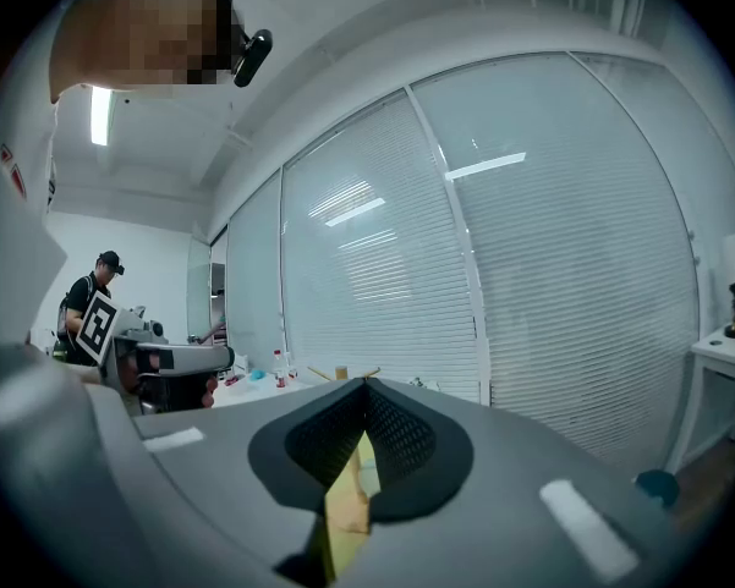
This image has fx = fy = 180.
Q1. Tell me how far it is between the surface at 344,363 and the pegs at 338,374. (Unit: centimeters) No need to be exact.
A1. It comes to 63 cm.

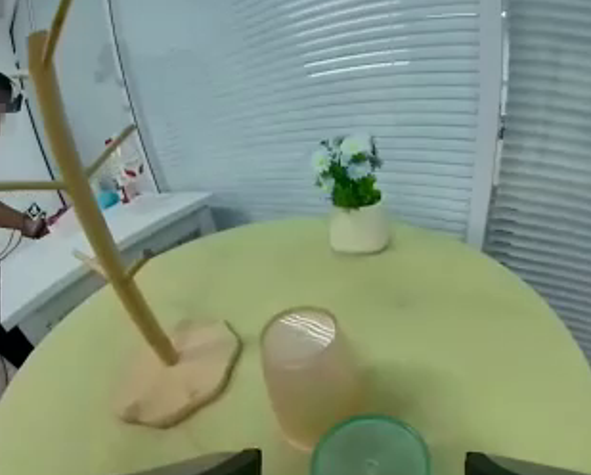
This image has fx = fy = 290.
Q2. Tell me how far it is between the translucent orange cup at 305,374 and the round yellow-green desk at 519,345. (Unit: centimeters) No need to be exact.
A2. It comes to 23 cm.

